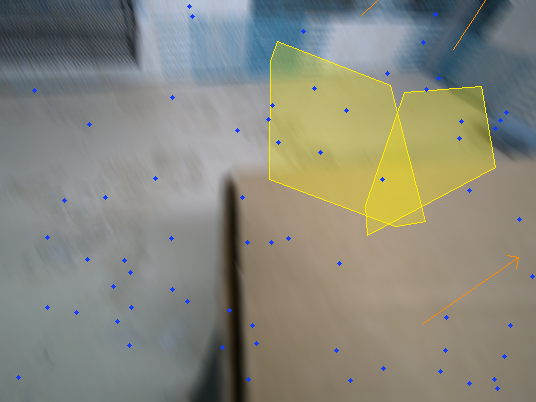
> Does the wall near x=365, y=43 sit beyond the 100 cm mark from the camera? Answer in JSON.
{"answer": false}
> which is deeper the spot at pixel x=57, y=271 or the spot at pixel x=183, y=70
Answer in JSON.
{"answer": "spot at pixel x=183, y=70"}
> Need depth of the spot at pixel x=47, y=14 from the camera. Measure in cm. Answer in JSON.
{"answer_cm": 32.8}
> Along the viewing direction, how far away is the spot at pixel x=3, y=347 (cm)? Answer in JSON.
{"answer_cm": 16.3}
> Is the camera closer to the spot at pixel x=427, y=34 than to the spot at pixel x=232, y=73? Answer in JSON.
{"answer": false}
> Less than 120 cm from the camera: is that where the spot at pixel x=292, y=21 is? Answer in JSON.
{"answer": true}
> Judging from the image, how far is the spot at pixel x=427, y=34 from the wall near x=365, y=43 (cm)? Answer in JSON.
{"answer_cm": 19.4}
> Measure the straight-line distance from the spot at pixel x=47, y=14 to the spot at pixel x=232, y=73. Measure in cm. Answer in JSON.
{"answer_cm": 35.7}
